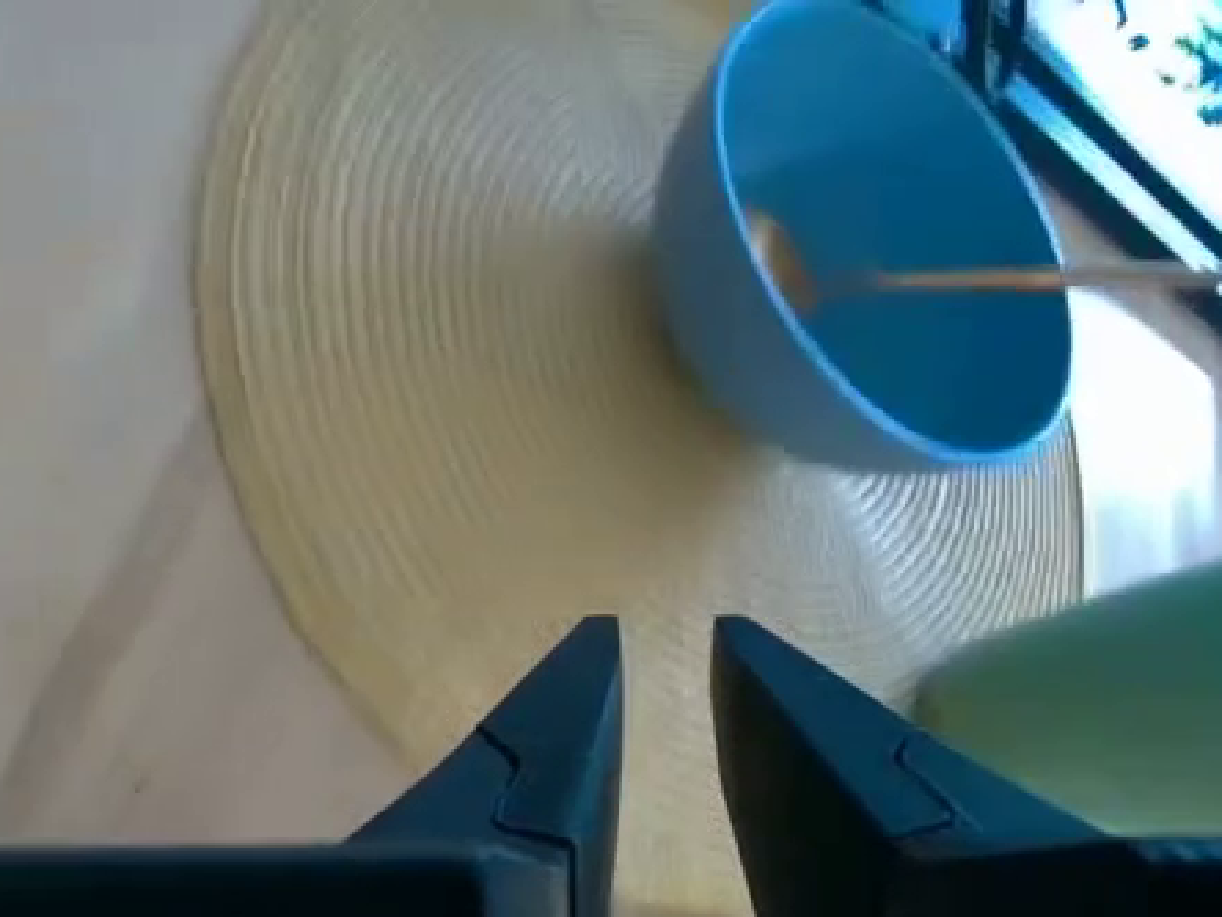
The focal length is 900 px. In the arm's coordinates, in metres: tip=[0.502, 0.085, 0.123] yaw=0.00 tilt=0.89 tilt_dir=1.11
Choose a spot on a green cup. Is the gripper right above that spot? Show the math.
Green cup: at (1140, 703)
Where the gripper would land: (390, 759)
Gap right in the image ≈ 0.180 m
Gap up in the image ≈ 0.019 m
Image right, in the arm's axes = (cos(yaw), sin(yaw)) = (cos(0.00), sin(0.00)) = (1.000, 0.000)
Image up, in the arm's axes = (-sin(yaw), cos(yaw)) = (0.000, 1.000)
Move = gap right * image right + gap up * image up = 0.180 * (1.000, 0.000) + 0.019 * (0.000, 1.000) = (0.180, 0.019) m
New position = tip + move = (0.502, 0.085) + (0.180, 0.019) = (0.682, 0.104) m
Length of the move = sqrt(0.180^2 + 0.019^2) = 0.181 m
Lined up (within 0.02 m)? 0.181 >= 0.02, so no
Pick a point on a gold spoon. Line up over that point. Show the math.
Gold spoon: at (1036, 273)
Where the gripper would land: (390, 759)
Gap right in the image ≈ 0.168 m
Gap up in the image ≈ 0.149 m
Image right, in the arm's axes = (cos(yaw), sin(yaw)) = (cos(0.00), sin(0.00)) = (1.000, 0.000)
Image up, in the arm's axes = (-sin(yaw), cos(yaw)) = (0.000, 1.000)
Move = gap right * image right + gap up * image up = 0.168 * (1.000, 0.000) + 0.149 * (0.000, 1.000) = (0.168, 0.149) m
New position = tip + move = (0.502, 0.085) + (0.168, 0.149) = (0.670, 0.234) m
Length of the move = sqrt(0.168^2 + 0.149^2) = 0.225 m
Lined up already (within 0.02 m)? 0.225 >= 0.02, so no
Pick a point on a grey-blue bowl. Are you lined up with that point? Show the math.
Grey-blue bowl: at (840, 136)
Where the gripper would land: (390, 759)
Gap right in the image ≈ 0.113 m
Gap up in the image ≈ 0.197 m
Image right, in the arm's axes = (cos(yaw), sin(yaw)) = (cos(0.00), sin(0.00)) = (1.000, 0.000)
Image up, in the arm's axes = (-sin(yaw), cos(yaw)) = (0.000, 1.000)
Move = gap right * image right + gap up * image up = 0.113 * (1.000, 0.000) + 0.197 * (0.000, 1.000) = (0.113, 0.197) m
New position = tip + move = (0.502, 0.085) + (0.113, 0.197) = (0.615, 0.282) m
Length of the move = sqrt(0.113^2 + 0.197^2) = 0.227 m
Lined up (within 0.02 m)? 0.227 >= 0.02, so no
